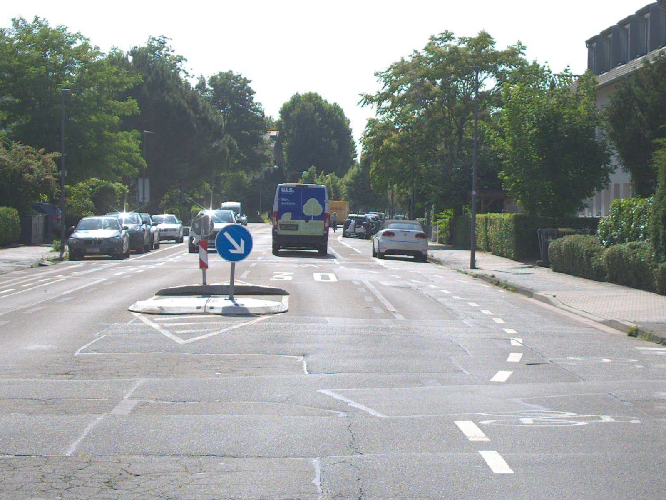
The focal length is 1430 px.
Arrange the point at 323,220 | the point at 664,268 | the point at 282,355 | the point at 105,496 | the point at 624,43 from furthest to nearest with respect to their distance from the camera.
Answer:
the point at 624,43 → the point at 323,220 → the point at 664,268 → the point at 282,355 → the point at 105,496

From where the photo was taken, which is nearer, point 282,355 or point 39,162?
point 282,355

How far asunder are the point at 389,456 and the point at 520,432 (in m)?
1.41

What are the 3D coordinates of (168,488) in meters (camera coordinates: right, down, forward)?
(-0.92, 1.33, 8.02)

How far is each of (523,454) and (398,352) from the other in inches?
258

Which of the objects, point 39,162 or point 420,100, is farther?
point 420,100

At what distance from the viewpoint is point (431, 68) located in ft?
226

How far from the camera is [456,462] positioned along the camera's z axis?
872cm

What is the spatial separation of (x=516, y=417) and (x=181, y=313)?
34.5 feet

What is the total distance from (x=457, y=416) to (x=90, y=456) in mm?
3104

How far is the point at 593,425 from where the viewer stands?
10475mm

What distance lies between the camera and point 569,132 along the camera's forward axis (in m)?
46.7

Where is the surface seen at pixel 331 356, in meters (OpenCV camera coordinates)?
(-0.02, 1.13, 15.27)

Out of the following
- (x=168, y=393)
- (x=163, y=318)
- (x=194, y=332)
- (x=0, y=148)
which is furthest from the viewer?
(x=0, y=148)

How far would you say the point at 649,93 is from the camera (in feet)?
129

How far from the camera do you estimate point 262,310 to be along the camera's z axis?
854 inches

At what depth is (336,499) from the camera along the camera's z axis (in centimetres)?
776

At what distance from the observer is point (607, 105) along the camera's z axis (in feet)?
157

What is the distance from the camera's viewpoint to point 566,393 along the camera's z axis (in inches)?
483

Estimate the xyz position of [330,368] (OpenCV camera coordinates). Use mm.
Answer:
(-23, 1162, 14157)

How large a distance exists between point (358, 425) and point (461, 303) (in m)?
14.3

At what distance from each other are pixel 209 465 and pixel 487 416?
280 cm

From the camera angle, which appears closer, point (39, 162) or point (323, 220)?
point (323, 220)
